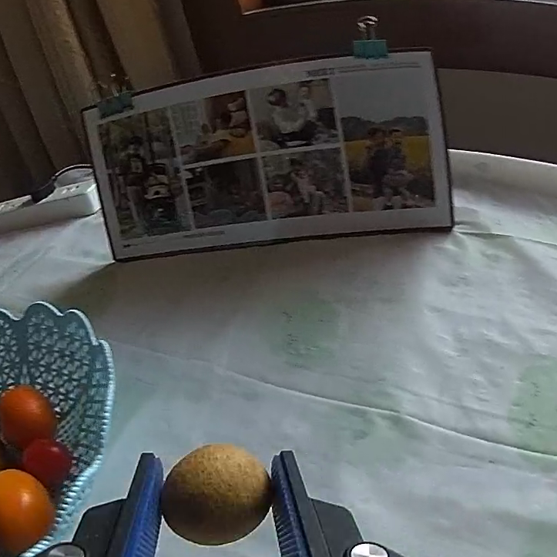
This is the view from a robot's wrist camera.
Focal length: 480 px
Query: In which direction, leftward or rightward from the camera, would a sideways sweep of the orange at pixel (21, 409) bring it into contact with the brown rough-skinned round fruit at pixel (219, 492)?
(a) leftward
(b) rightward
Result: b
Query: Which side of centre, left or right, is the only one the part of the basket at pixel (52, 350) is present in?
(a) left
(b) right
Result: a
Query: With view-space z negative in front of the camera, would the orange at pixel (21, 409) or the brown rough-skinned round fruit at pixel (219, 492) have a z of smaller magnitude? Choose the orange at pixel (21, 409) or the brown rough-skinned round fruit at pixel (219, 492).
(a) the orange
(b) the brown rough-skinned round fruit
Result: b
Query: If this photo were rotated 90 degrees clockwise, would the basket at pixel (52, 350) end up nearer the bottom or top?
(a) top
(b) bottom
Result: a
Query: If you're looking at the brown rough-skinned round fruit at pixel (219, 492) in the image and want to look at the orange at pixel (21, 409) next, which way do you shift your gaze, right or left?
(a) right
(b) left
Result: b
